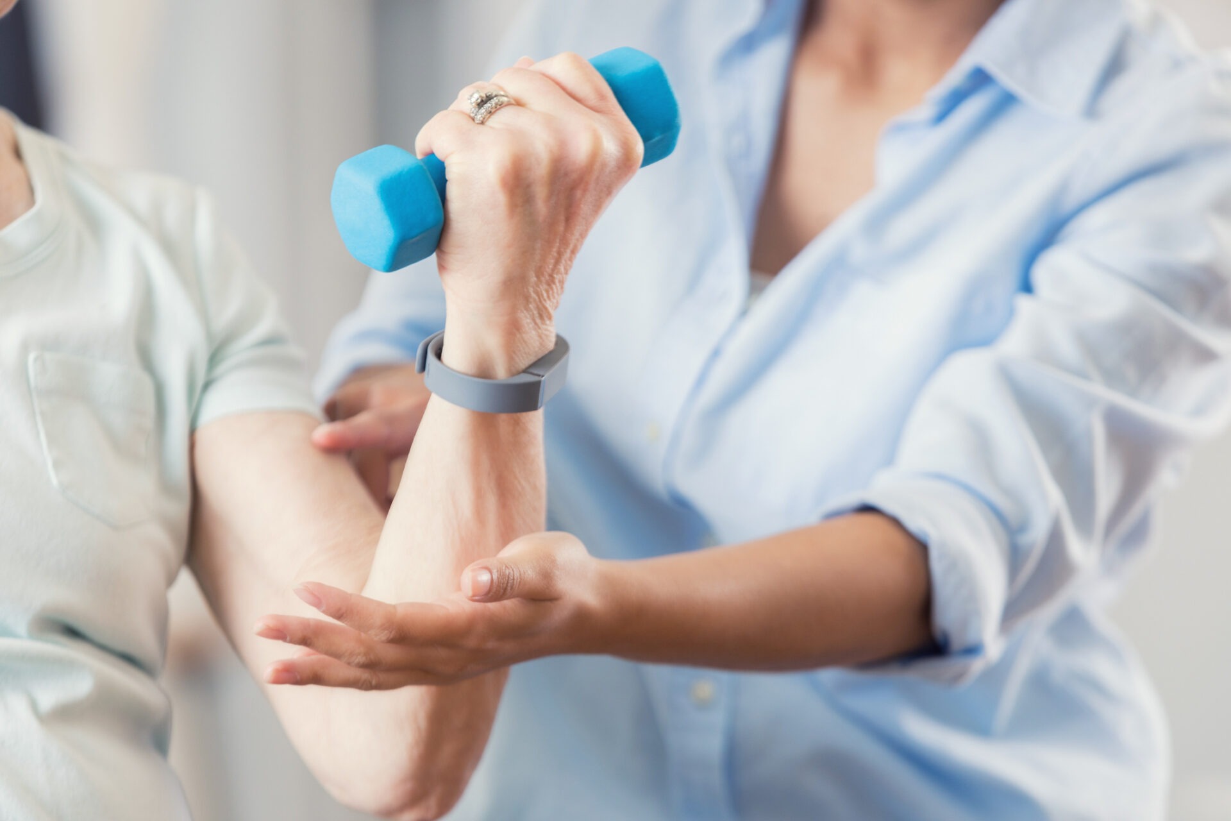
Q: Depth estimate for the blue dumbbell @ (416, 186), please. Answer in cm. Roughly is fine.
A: It's about 78 cm away.
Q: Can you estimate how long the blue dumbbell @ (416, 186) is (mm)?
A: 175 mm, roughly.
